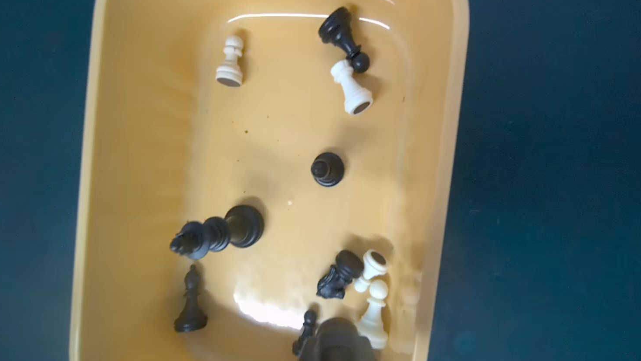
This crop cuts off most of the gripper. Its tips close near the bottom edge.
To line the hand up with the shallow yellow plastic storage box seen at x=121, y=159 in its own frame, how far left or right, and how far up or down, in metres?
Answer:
Left by 0.108 metres / up by 0.034 metres.
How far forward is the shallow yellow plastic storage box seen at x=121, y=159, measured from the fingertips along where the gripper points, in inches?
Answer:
3.1 inches.
